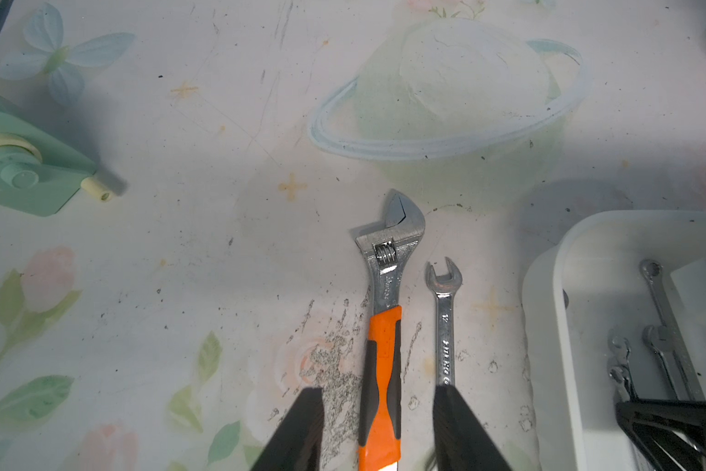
**How far is the wrench at <444, 286> from my fingertips? (in mm) A rough figure will do. Reply in plain English.**
About 151 mm.

